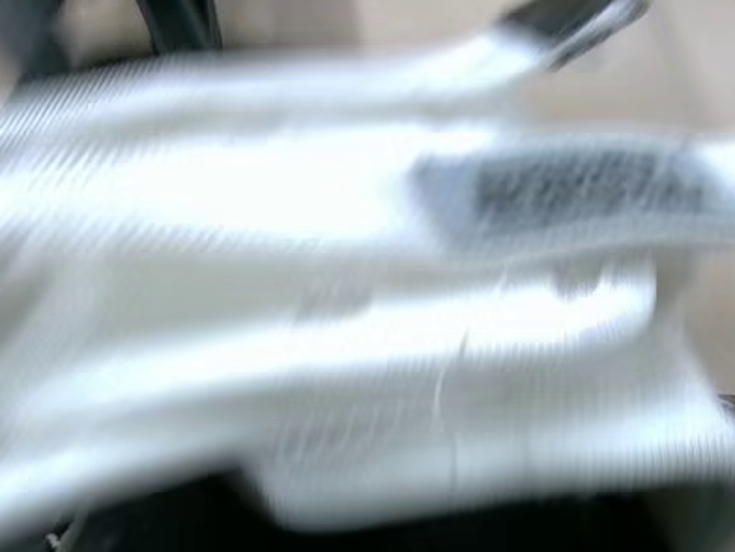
the point at (322,296) depth value - 73 millimetres
the point at (83,302)–the point at (640,249) distance - 56 millimetres
camera depth of the point at (202,461) - 68 millimetres
